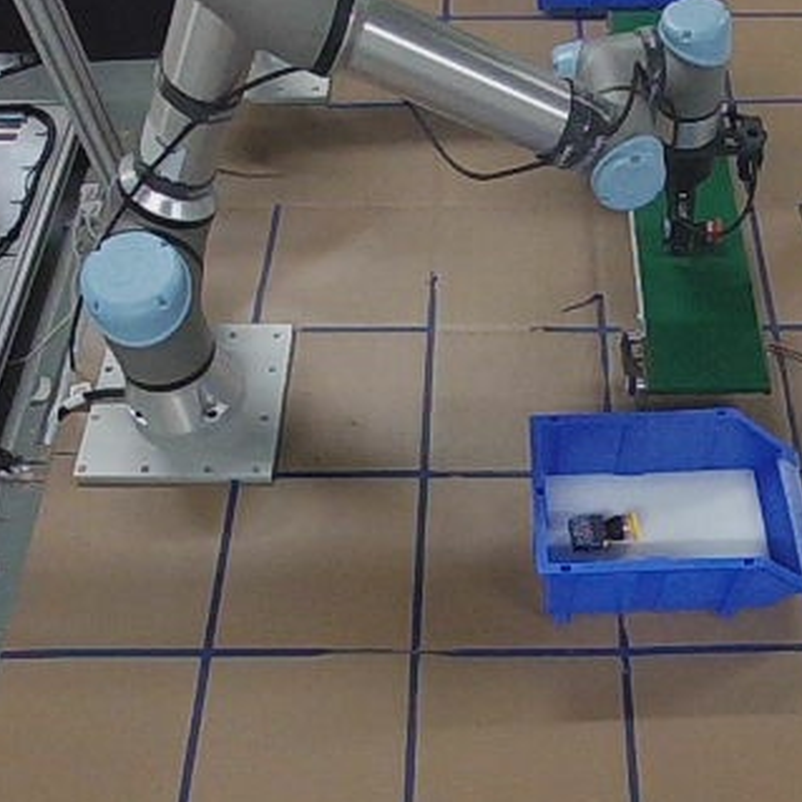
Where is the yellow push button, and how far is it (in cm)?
(587, 531), 107.3 cm
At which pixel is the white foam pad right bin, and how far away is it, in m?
(685, 516), 1.112 m
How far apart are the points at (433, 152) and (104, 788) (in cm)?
105.1
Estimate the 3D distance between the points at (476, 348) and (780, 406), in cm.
41.7
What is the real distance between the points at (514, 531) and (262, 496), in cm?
32.1
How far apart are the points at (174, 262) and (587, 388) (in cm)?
53.3
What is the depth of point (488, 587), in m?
1.102
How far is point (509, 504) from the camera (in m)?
1.154
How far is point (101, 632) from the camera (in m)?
1.073
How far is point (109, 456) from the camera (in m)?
1.178
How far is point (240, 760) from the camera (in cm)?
100.4
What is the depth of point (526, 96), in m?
0.872
